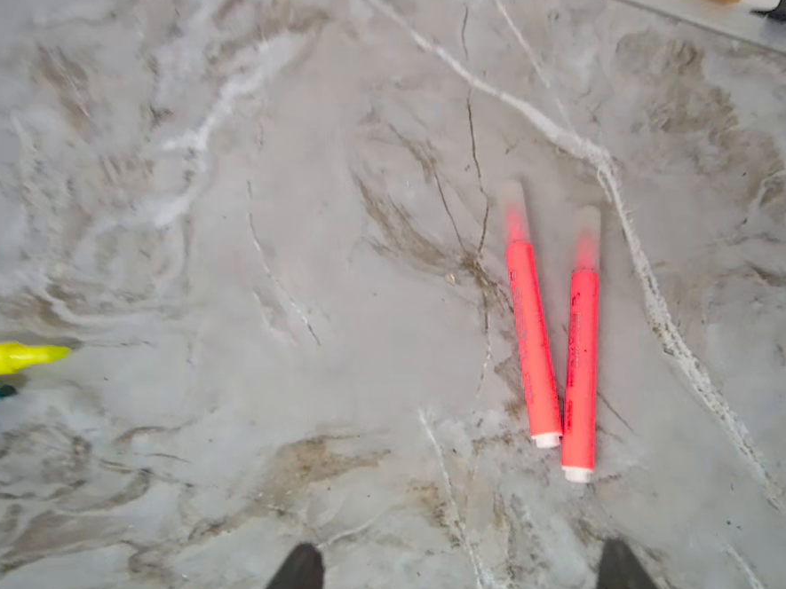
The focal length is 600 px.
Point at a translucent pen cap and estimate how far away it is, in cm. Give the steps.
Pixel: (589, 221)
Opposite edges: (587, 205), (587, 270)
Apparent size = 270 - 205 = 65 px
Physical size ≈ 3.6 cm
Depth = focal length * physical size / apparent size = 600 * 3.6 / 65 = 33.2 cm
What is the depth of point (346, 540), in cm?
28.1
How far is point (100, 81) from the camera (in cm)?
37.0
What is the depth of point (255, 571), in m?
0.28
